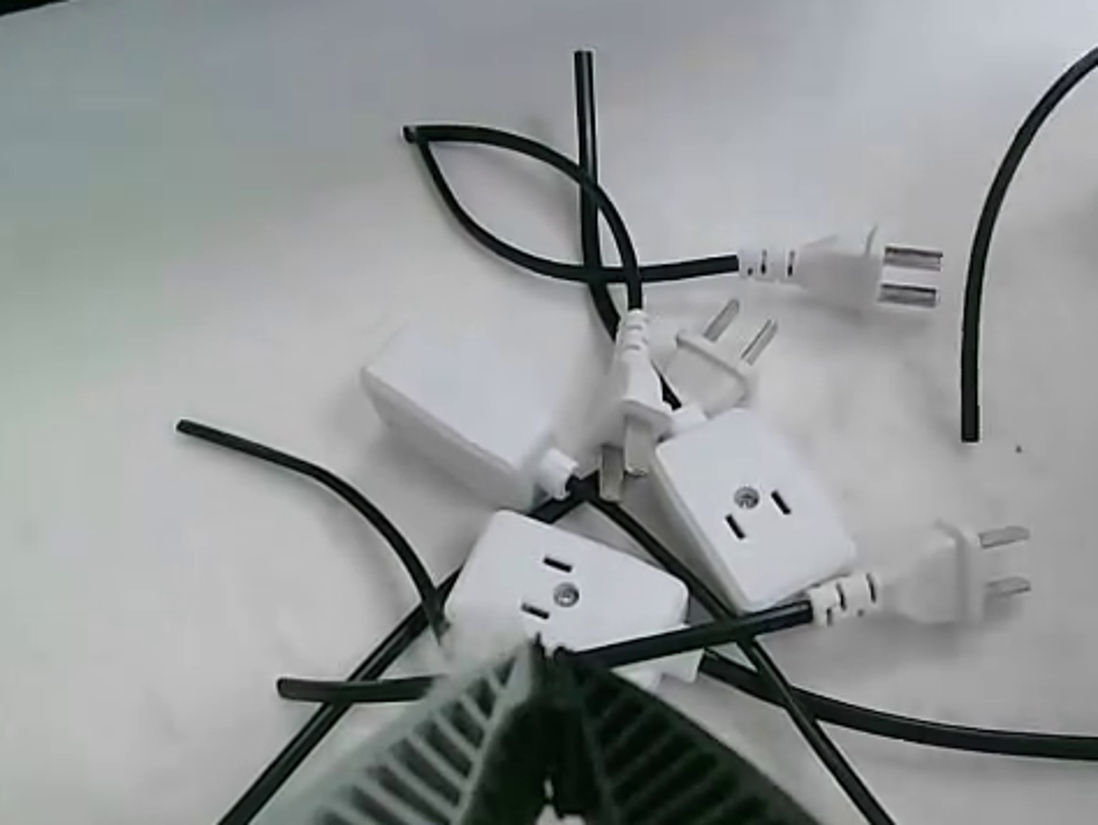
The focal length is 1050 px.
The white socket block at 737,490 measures 3 cm across.
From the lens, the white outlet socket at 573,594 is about 22 cm away.
